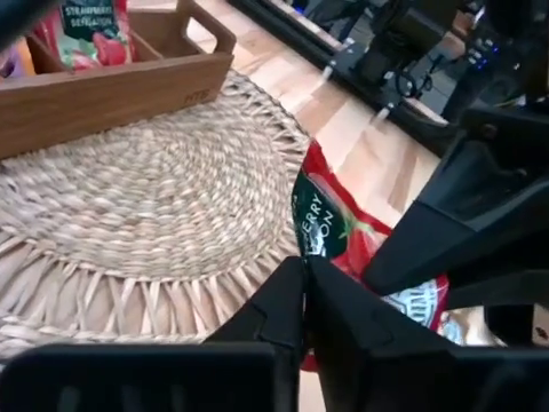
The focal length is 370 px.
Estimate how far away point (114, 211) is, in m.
0.234
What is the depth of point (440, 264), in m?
0.118
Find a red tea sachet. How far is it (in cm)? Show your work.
Location: (82, 30)
Edges: (40, 38), (128, 28)
Span in pixels = sqrt((128 - 40)^2 + (38 - 28)^2) = 89 px
Actual span ≈ 6.2 cm
Distance = focal length * actual span / span in pixels = 370 * 6.2 / 89 = 25.8 cm
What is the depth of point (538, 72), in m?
0.126
